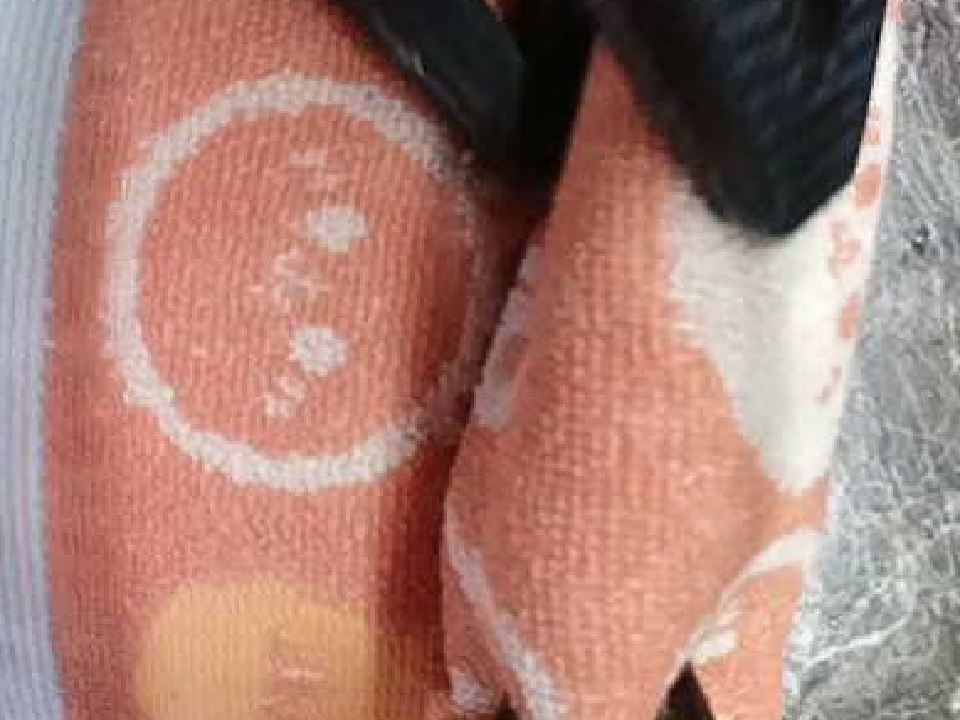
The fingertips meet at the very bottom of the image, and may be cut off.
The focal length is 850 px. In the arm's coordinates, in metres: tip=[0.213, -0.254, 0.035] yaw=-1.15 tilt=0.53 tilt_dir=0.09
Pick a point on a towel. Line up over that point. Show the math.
Towel: at (326, 454)
Spot straight below the gripper: (604, 691)
Error right in the image ≈ -0.032 m
Error up in the image ≈ 0.030 m
Image right, in the arm's axes = (cos(yaw), sin(yaw)) = (cos(-1.15), sin(-1.15)) = (0.408, -0.913)
Image up, in the arm's axes = (-sin(yaw), cos(yaw)) = (0.913, 0.408)
Move = error right · image right + error up · image up = -0.032 · (0.408, -0.913) + 0.030 · (0.913, 0.408) = (0.014, 0.041) m
Goal = tip + move = (0.213, -0.254) + (0.014, 0.041) = (0.227, -0.213) m
Length of the move = √(0.014² + 0.041²) = 0.043 m
Already lined up (within 0.02 m)? 0.043 ≥ 0.02, so no
